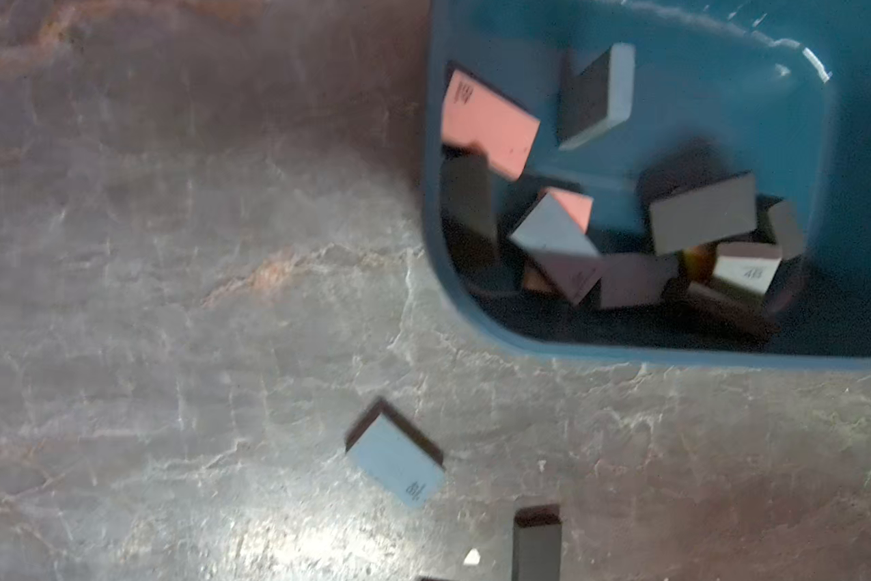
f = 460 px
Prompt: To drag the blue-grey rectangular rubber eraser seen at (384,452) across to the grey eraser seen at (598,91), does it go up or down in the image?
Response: Up.

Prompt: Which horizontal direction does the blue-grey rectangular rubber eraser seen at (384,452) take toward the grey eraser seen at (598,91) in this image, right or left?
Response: Right.

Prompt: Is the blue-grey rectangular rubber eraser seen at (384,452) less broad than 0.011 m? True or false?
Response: False.

